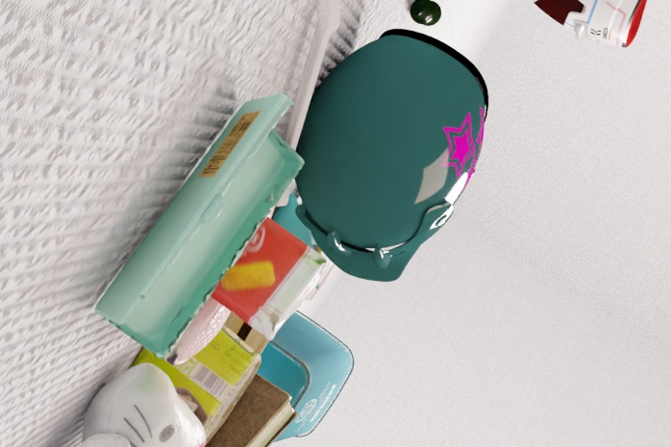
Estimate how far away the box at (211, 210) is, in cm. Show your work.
Edges: (291, 100), (124, 333)
True size ≈ 20.0 cm
Size in the image = sqrt((291 - 124)^2 + (333 - 100)^2) = 287 px
Focal length ≈ 880 px
Distance = focal length * true size / size in the image = 880 * 20.0 / 287 = 61.3 cm
